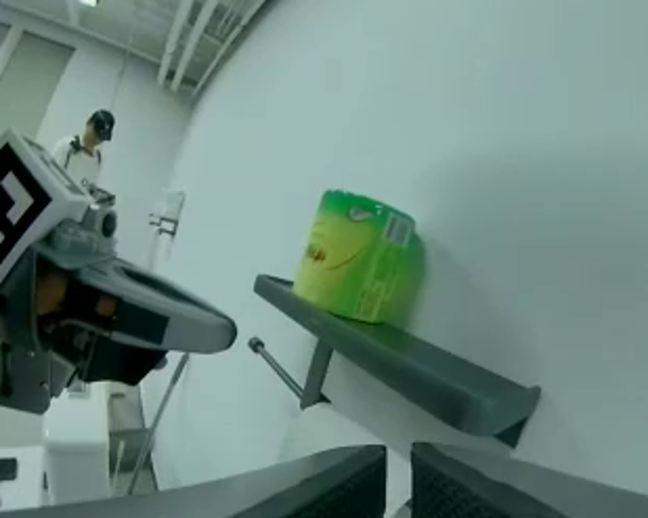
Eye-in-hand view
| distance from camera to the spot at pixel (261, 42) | 144 centimetres |
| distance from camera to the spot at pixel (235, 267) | 73 centimetres |
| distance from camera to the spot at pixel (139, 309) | 18 centimetres |
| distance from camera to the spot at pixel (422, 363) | 16 centimetres |
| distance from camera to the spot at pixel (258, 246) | 64 centimetres |
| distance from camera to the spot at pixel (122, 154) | 334 centimetres |
